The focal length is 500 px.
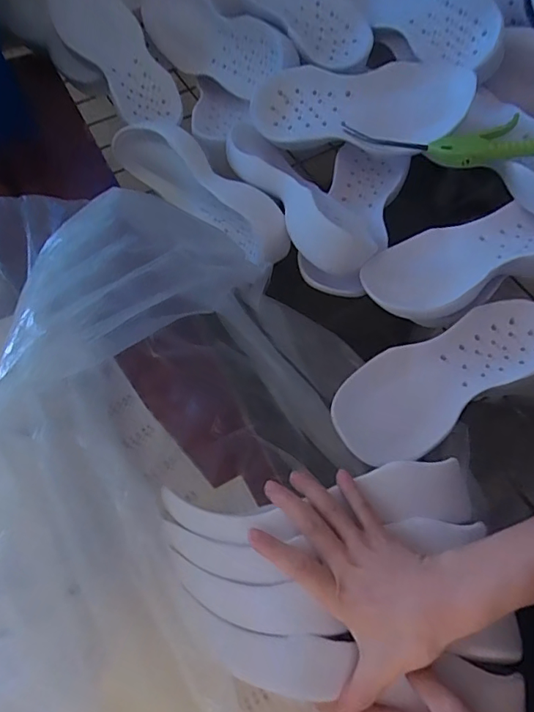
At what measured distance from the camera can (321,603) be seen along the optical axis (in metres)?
0.367

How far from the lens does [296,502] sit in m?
0.394

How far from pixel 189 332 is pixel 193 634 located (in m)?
0.331

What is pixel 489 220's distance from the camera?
0.620m

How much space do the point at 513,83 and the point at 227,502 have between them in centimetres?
67.3

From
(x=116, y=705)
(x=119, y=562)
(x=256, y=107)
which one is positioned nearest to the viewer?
(x=116, y=705)

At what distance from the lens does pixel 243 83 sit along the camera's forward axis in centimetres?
78.6

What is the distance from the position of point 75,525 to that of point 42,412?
0.306ft

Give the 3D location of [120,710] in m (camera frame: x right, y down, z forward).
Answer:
(-0.099, 0.239, 0.335)

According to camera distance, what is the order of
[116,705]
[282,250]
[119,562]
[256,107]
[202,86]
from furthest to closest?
[202,86] → [256,107] → [282,250] → [119,562] → [116,705]

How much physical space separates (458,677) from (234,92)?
0.807 meters

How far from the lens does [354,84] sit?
0.669m

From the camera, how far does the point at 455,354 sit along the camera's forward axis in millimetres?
588

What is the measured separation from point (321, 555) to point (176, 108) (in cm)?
72.7

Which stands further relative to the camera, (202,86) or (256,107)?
(202,86)

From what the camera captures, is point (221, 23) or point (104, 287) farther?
point (221, 23)

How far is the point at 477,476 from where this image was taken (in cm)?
55.1

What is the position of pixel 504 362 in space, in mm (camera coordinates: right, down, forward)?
(276, 8, 583)

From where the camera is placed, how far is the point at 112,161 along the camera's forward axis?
29.62 inches

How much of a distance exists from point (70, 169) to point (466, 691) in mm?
825

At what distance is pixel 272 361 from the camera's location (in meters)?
0.579

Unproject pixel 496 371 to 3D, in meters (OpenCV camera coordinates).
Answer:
(0.263, 0.018, 0.576)

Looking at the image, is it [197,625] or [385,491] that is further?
[385,491]
